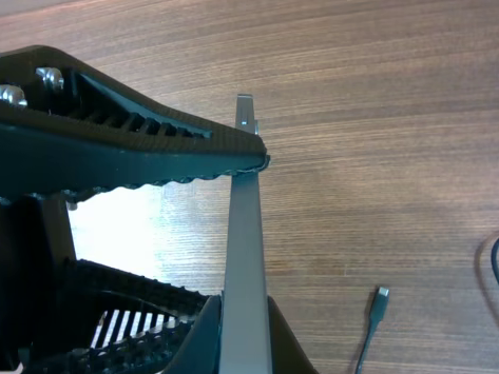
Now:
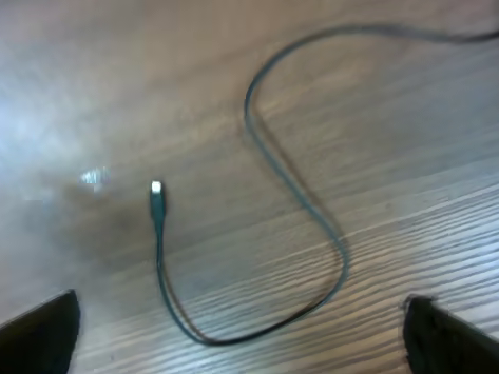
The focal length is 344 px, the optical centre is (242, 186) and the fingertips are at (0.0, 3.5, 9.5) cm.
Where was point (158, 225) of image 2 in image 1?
[371, 326]
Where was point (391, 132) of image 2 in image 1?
out of view
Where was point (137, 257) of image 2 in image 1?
[336, 350]
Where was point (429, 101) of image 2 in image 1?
out of view
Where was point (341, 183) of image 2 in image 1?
out of view
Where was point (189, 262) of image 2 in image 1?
out of view
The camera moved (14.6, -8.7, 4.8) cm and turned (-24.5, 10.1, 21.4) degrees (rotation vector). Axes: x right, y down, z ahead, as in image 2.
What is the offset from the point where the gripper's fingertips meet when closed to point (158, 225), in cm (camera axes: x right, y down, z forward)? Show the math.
In image 1: (371, 326)
Lens distortion: small
Without the rotation = (371, 326) rotated by (24.5, -10.1, -21.4) degrees = (313, 132)
Parallax in x = 313 - 158 = 155 px
Pixels from centre = 313 - 242 = 71 px
Depth = (focal length * move right - pixels from centre * move ahead) / parallax = (344 * 14.6 - 71 * 4.8) / 155 = (5022.4 - 340.8) / 155 = 4681.6 / 155 = 30.2 cm
Right of the camera = (x - centre x) * depth / focal length = (158 - 242) * 30.2 / 344 = -7.4 cm
Down from the camera = (y - centre y) * depth / focal length = (225 - 186) * 30.2 / 344 = 3.4 cm
From the fingertips = (right, down, depth) - fingertips = (-7.4, 3.4, 30.2) - (0.0, 3.5, 9.5) = (-7.4, -0.1, 20.7) cm
Is that point where the fingertips would close? no
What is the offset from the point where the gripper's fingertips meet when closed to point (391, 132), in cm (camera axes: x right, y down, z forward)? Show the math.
In image 1: out of view, so can't triangulate
Depth by eye ~ 27.5 cm
Right of the camera ~ 12.1 cm
Down from the camera ~ -4.4 cm
From the fingertips = (right, down, depth) - fingertips = (12.1, -4.4, 27.5) - (0.0, 3.5, 9.5) = (12.1, -7.9, 18.0) cm
Is that point where the fingertips would close? no
